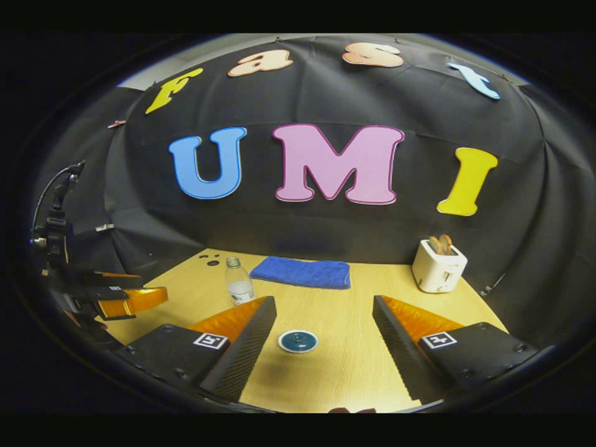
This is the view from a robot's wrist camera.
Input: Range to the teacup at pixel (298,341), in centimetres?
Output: That's 34.9 centimetres.
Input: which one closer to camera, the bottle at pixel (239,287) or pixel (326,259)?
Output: The nearer one is the bottle at pixel (239,287).
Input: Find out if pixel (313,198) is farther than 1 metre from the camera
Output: nope
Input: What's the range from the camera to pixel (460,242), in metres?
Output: I'd say 0.532 metres.
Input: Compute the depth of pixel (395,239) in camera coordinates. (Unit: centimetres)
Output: Approximately 59.6 centimetres.
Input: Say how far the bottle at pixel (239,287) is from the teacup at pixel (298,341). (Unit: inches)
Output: approx 7.7 inches
